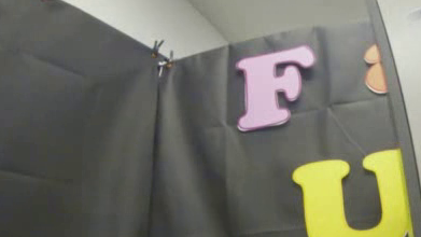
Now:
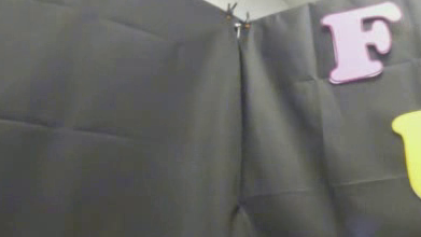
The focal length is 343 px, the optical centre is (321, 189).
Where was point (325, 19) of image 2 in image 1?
[241, 63]
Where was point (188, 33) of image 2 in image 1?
[109, 73]
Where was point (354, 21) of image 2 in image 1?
[268, 65]
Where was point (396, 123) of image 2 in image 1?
[297, 173]
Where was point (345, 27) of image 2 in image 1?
[258, 72]
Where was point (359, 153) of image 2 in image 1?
[259, 203]
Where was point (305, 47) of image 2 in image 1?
[218, 92]
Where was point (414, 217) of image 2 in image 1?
out of view
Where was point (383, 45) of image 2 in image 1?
[293, 92]
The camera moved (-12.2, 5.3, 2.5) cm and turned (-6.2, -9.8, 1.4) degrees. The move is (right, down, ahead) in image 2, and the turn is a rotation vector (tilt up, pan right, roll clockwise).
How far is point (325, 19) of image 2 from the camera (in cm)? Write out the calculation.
In image 1: (241, 63)
Lens distortion: too large to triangulate
Depth ≈ 111.4 cm
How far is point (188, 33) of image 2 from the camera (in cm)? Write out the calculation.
In image 1: (109, 73)
Lens distortion: too large to triangulate
Depth ≈ 100.7 cm
